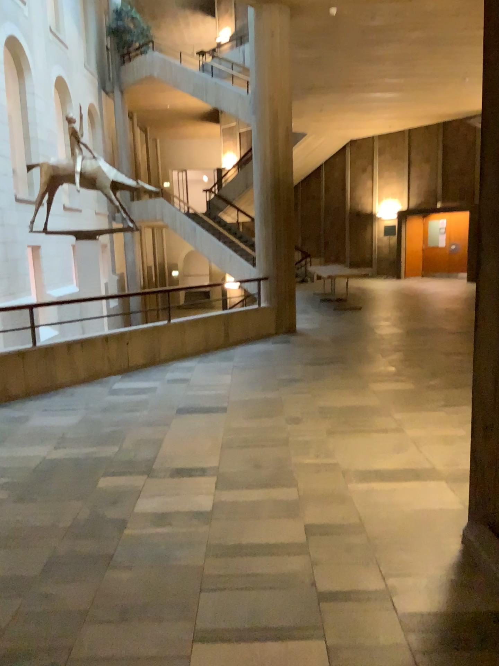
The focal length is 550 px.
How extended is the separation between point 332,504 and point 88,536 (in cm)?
133

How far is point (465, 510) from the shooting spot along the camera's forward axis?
2.96 meters

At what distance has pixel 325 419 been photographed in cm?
460

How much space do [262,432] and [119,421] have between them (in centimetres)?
125

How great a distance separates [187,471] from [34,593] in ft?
4.45

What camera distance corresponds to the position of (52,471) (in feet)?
12.2

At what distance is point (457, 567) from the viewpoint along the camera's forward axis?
2500 mm

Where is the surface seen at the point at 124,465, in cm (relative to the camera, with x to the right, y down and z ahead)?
(-85, 91, 376)

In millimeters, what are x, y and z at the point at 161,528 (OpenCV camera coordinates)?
(-475, 1047, 2941)

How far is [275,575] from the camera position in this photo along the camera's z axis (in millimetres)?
2488

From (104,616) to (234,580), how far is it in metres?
0.57

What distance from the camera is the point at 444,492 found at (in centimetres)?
324

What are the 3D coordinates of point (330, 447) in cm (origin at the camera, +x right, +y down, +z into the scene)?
(57, 84, 398)

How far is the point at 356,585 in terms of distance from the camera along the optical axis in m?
2.41

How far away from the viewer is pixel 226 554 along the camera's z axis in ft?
8.75

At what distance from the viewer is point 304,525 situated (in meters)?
2.91
